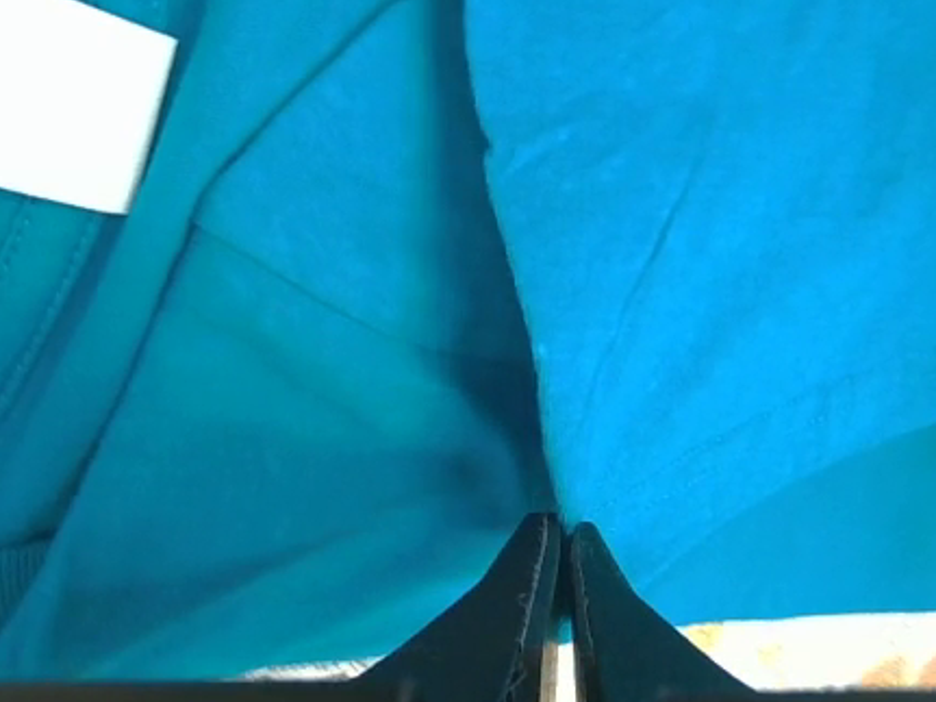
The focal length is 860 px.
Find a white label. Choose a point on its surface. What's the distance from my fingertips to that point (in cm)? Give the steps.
Where the fingertips would meet: pixel (559, 537), depth ≈ 14.9 cm
White label: pixel (66, 79), depth ≈ 11.0 cm
Ahead = object depth − fingertip depth = 11.0 − 14.9 = -3.9 cm
Right of the fingertips ≈ -6.4 cm
Down from the fingertips ≈ -6.4 cm
Total distance = √(ahead² + right² + down²) = √((-3.9)² + (-6.4)² + (-6.4)²) = 9.9 cm
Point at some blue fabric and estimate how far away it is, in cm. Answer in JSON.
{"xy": [682, 224], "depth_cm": 16.9}
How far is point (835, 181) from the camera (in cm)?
18.5
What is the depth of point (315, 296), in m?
0.140
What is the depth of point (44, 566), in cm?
13.4
